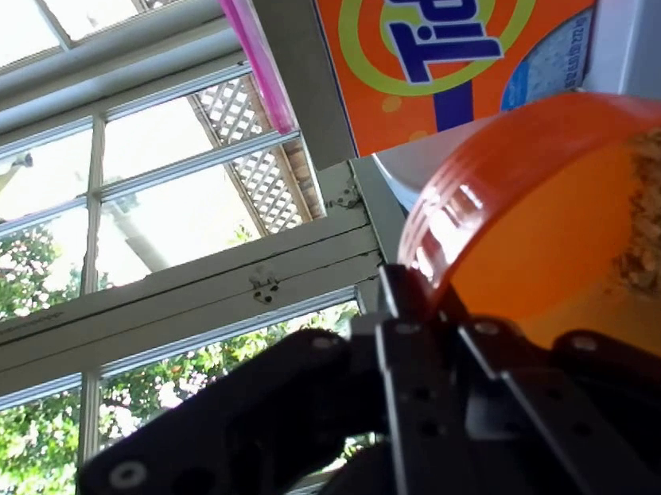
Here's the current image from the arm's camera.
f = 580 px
Compare the depth of the Tide box near x=447, y=48 and the orange bowl near x=551, y=230. Which is farther? -> The farther one is the Tide box.
Compare the depth of the point at x=105, y=90 and the point at x=364, y=228. Which is farther? -> The farther one is the point at x=105, y=90.
Compare the depth of the point at x=347, y=109 and the point at x=180, y=150. Which is farther? -> The farther one is the point at x=180, y=150.
Compare the depth of the point at x=134, y=117 and the point at x=219, y=411. Which is farther? -> The farther one is the point at x=134, y=117.
Depth estimate for the point at x=343, y=353, please. -> It's about 11.9 centimetres away.
Measure the straight-line distance from the orange bowl near x=551, y=230 to the Tide box near x=447, y=48. -> ~24.9 centimetres
